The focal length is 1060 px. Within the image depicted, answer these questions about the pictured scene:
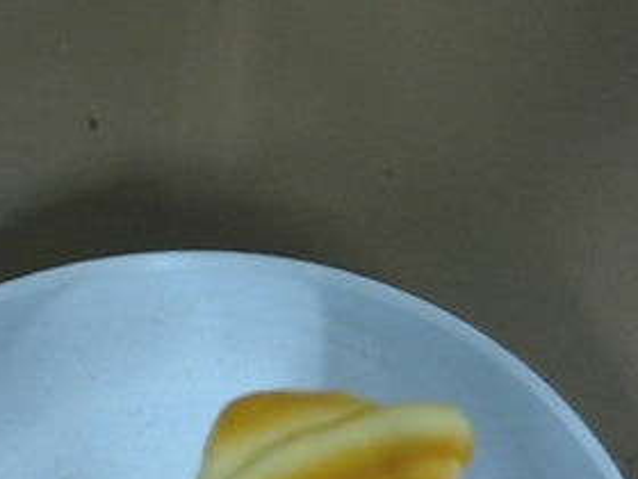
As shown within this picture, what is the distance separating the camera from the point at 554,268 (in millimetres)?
227

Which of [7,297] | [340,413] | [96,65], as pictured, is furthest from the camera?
[96,65]

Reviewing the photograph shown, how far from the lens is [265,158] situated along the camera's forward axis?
0.697 ft

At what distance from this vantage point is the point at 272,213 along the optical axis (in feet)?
0.706

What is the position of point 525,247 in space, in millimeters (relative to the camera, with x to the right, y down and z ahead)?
(43, 2, 225)

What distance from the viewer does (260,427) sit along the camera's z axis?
0.447 ft

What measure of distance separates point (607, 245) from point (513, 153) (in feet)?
0.094

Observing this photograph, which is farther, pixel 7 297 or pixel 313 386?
pixel 313 386

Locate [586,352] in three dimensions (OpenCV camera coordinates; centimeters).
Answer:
(5.7, 2.4, 23.3)

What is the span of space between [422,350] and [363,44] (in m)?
0.061

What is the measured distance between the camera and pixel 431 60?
0.700 ft

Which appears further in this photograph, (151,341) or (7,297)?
(151,341)

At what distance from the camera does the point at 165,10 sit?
0.203 m

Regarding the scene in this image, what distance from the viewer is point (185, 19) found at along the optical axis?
0.670 ft

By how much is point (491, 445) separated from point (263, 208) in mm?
67

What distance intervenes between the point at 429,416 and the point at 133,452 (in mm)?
103

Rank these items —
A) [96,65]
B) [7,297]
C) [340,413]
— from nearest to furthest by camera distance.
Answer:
[340,413] → [7,297] → [96,65]

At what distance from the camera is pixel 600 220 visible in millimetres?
226

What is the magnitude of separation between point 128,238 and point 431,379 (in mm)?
66

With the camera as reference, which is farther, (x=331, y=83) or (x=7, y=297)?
(x=331, y=83)

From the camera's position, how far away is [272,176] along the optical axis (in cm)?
21.3

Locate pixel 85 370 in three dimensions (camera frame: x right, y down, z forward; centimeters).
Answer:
(-4.7, 2.7, 21.1)

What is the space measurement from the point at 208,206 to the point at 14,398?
55 mm
